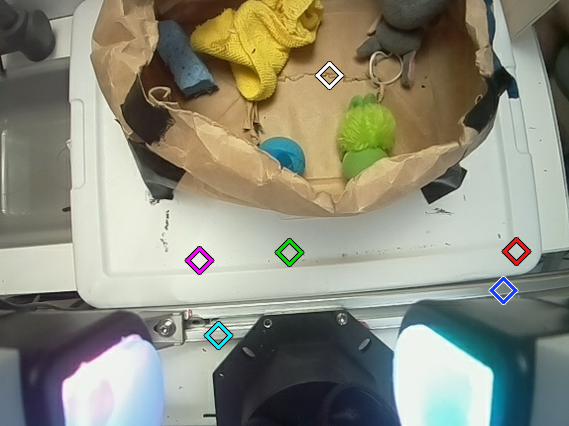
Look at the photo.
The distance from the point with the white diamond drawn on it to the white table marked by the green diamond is 6.2 inches.
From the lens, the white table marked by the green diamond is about 10.9 inches away.
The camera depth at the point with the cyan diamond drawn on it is 10.7 inches.
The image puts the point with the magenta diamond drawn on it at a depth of 10.8 inches.
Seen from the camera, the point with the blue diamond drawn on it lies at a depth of 11.1 inches.
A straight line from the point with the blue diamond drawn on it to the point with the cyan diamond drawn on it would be 9.8 inches long.
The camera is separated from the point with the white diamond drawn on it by 11.3 inches.
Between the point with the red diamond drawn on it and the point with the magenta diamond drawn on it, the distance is 10.7 inches.
